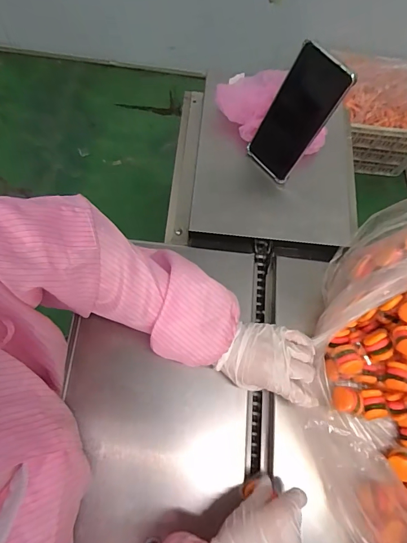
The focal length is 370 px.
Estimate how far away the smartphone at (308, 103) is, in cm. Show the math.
Edge pixels: (333, 56), (258, 164)
Actual span across the view ≈ 17.7 cm
Span in pixels = √((333 - 258)² + (164 - 56)²) = 131 px
Depth = focal length × actual span / span in pixels = 370 × 17.7 / 131 = 50.0 cm
